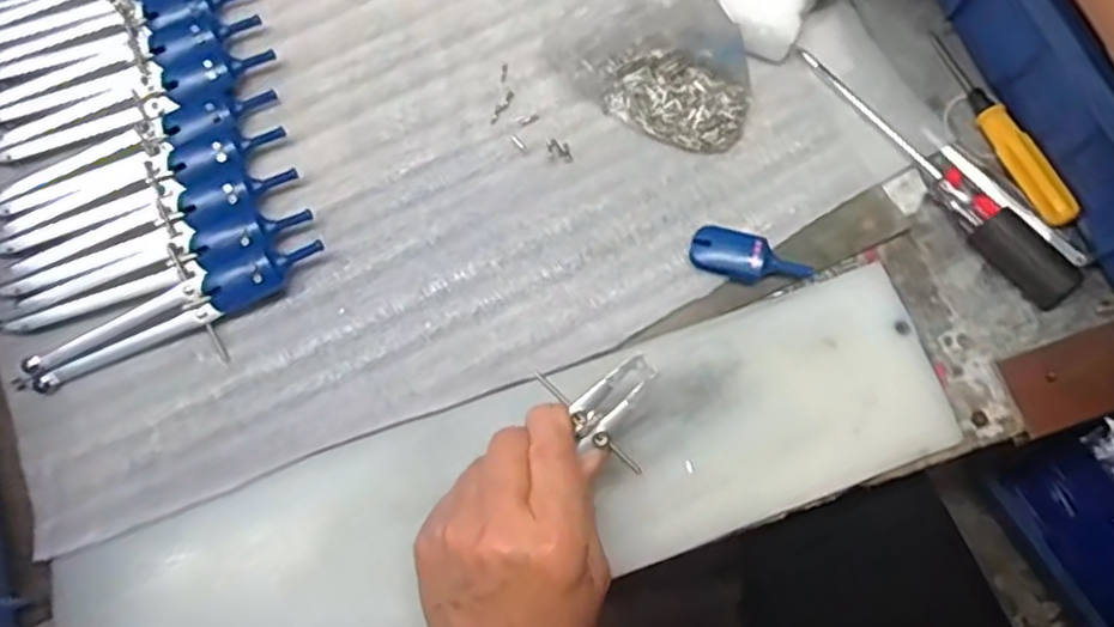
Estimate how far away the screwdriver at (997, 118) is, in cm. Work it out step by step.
Edge pixels: (930, 36), (1071, 224)
Physical size across the line of sight: about 11.9 cm
Size in the image = sqrt((1071 - 930)^2 + (224 - 36)^2) = 235 px
Focal length: about 750 px
Distance from the camera = focal length * physical size / size in the image = 750 * 11.9 / 235 = 38.0 cm
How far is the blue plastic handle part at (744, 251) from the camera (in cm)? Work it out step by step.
Edge pixels: (690, 242), (815, 273)
Physical size across the line of sight: about 6.3 cm
Size in the image = sqrt((815 - 690)^2 + (273 - 242)^2) = 129 px
Distance from the camera = focal length * physical size / size in the image = 750 * 6.3 / 129 = 36.6 cm
